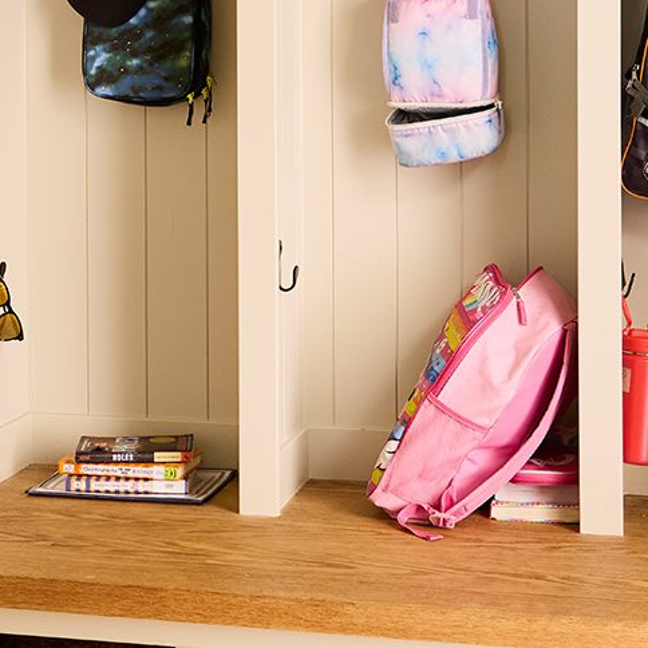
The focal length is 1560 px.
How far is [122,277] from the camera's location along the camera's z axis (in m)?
3.03

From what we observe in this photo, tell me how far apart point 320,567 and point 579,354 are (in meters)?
0.56

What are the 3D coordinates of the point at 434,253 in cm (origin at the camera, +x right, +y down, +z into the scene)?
(21, -13, 292)

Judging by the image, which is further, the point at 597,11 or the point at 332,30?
the point at 332,30

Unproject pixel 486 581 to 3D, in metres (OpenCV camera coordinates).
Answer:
(0.24, 0.38, 2.35)

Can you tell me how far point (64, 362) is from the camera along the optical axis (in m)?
3.07

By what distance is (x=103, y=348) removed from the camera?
10.0 feet

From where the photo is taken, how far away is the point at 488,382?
262 cm

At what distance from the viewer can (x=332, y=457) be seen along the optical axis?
300cm

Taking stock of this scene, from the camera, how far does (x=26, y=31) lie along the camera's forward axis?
300cm

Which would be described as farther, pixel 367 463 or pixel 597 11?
pixel 367 463

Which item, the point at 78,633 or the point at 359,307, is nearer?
the point at 78,633

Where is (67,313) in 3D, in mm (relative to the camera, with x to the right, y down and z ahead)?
(-505, -20, 3057)

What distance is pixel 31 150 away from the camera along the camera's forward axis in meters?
3.03

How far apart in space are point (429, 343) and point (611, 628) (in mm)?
884

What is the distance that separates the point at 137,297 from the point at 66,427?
0.30 m

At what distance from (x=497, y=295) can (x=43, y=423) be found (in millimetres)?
963

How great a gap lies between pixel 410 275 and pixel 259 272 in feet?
1.38

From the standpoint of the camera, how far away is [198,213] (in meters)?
2.99

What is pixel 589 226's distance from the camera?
251 cm

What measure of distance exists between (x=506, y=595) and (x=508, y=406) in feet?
1.41
